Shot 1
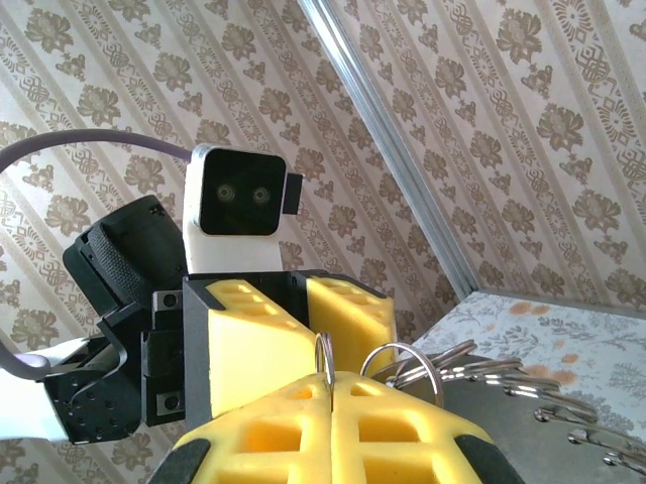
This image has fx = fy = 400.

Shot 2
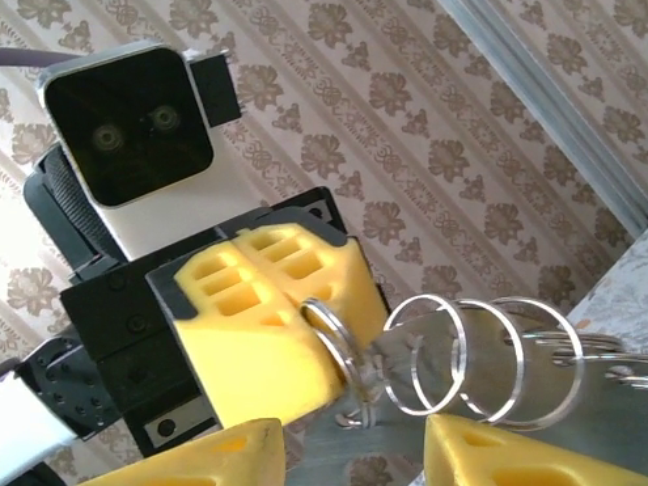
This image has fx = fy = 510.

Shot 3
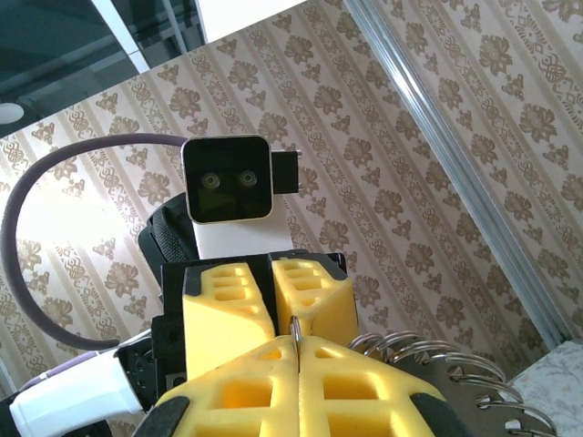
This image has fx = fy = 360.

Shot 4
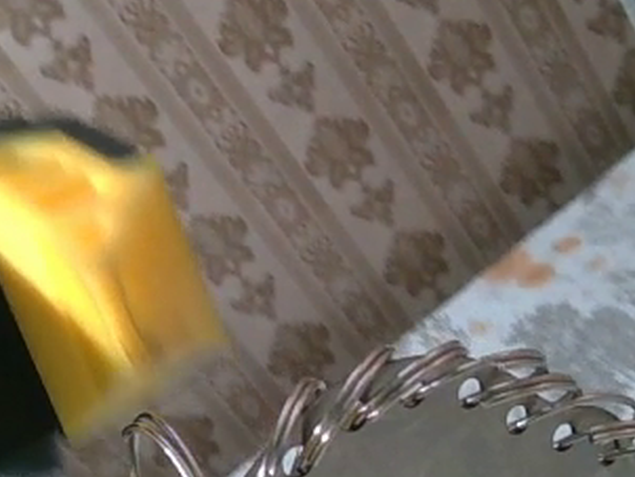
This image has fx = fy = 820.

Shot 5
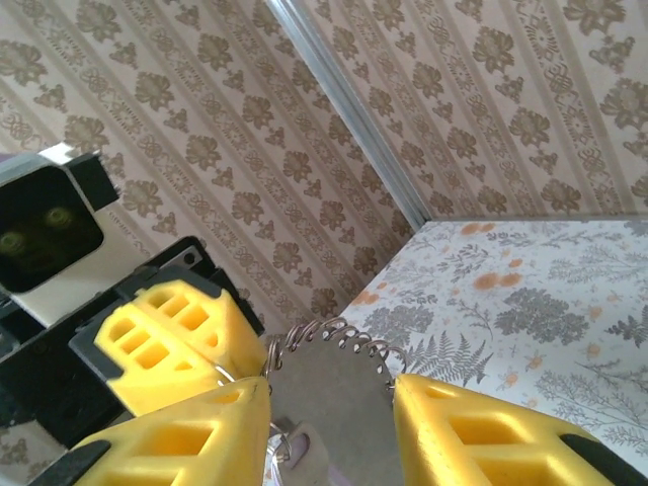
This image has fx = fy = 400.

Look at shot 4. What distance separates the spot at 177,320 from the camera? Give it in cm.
11.3 cm
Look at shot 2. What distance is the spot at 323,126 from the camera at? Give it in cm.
76.3 cm
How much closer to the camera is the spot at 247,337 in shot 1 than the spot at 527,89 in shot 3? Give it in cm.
44.8 cm
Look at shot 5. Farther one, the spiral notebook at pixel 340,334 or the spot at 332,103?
The spot at 332,103
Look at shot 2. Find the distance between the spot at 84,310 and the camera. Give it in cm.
16.1 cm
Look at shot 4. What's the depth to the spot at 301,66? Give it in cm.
72.4 cm
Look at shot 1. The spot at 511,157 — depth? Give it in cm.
64.1 cm
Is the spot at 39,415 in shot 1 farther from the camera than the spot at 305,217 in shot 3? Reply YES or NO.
NO
